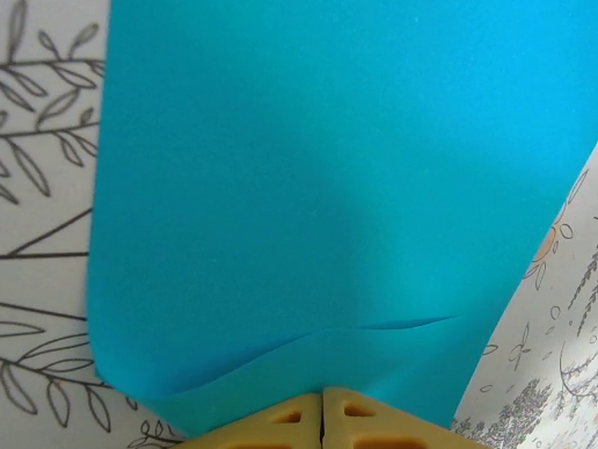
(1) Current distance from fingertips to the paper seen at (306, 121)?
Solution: approx 60mm
